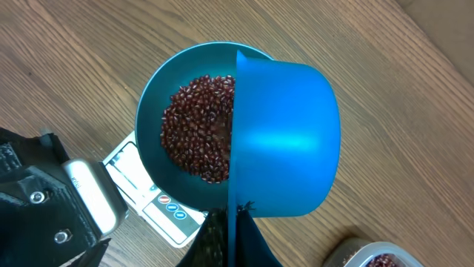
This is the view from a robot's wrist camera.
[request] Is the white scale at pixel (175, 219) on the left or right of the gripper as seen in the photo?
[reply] left
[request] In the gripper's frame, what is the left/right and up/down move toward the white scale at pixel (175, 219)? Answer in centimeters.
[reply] left: 7.9, down: 16.1
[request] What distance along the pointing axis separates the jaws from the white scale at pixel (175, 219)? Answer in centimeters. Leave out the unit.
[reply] 16.3
